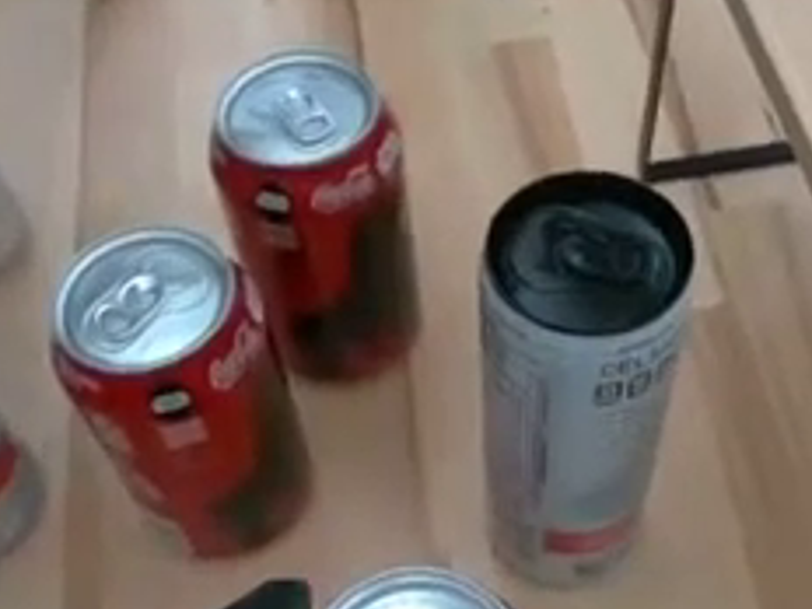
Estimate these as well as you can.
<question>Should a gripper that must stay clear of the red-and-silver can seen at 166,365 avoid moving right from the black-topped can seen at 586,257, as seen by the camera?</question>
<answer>no</answer>
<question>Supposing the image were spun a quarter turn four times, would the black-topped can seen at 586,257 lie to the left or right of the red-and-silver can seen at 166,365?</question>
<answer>right</answer>
